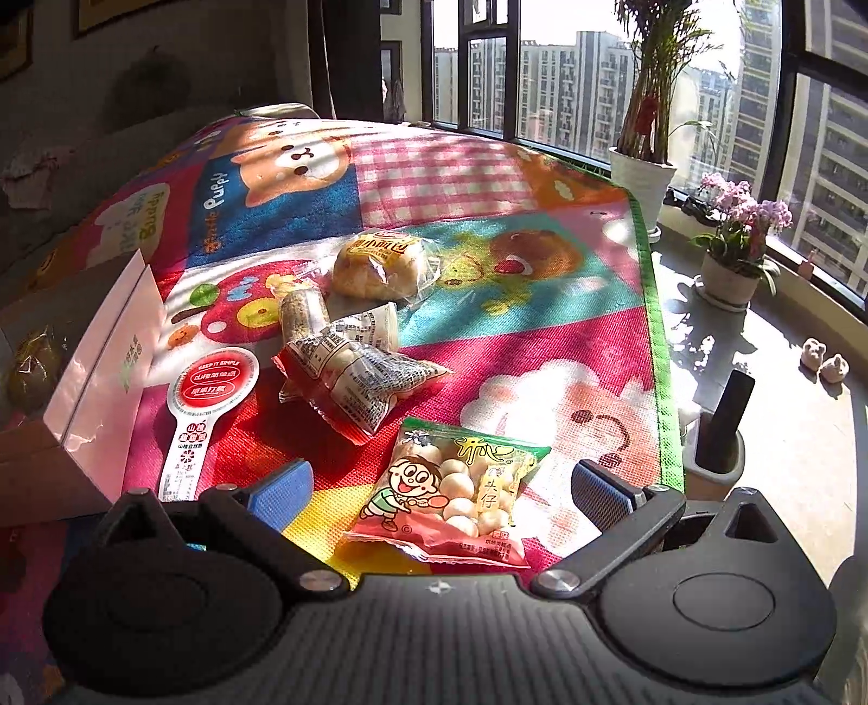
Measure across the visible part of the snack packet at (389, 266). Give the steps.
True span ≈ 7.8 cm
Opposite edges: (335, 258), (439, 274)
Apparent span = √((439 − 335)² + (274 − 258)²) = 105 px
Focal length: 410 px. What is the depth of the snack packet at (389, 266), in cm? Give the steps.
Distance from the camera = focal length × true span ÷ apparent span = 410 × 7.8 ÷ 105 = 30.5 cm
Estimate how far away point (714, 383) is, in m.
1.03
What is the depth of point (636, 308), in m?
0.28
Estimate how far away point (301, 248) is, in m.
0.38
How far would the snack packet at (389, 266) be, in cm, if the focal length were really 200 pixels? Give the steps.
Distance from the camera = focal length × true span ÷ apparent span = 200 × 7.8 ÷ 105 = 14.9 cm
